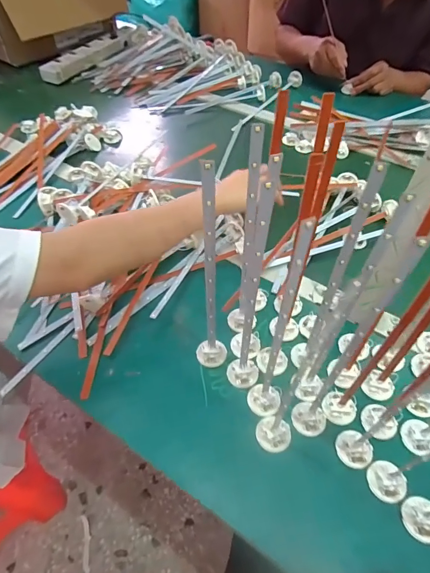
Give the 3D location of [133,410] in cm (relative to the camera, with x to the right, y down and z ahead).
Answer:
(-9.6, 14.7, 42.9)

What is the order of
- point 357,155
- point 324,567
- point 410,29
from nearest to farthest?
point 324,567
point 357,155
point 410,29

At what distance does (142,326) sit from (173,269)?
0.116 m

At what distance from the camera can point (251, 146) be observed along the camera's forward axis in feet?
3.024

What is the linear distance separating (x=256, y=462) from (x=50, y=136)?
2.375 feet

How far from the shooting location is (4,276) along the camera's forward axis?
344 mm

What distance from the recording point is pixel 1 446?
2.205 ft

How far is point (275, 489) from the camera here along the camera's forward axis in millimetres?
386

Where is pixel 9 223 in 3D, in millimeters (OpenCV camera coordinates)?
(-362, -111, 639)

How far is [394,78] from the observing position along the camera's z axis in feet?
3.069

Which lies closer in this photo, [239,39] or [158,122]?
[158,122]

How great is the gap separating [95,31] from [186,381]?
45.85 inches

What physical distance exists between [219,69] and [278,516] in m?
0.994

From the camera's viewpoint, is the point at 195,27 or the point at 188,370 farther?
the point at 195,27

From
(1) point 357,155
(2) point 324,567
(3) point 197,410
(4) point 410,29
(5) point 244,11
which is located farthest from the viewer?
(5) point 244,11

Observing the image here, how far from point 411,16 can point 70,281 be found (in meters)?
1.088

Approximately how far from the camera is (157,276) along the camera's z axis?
55.8 cm

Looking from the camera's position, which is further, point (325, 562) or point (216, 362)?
point (216, 362)

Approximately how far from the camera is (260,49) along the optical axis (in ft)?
5.986

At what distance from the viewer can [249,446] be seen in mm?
410

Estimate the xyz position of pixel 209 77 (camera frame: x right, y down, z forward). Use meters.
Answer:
(-0.013, -0.542, 0.940)

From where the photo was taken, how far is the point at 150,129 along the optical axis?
33.43 inches

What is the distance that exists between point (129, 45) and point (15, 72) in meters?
0.333
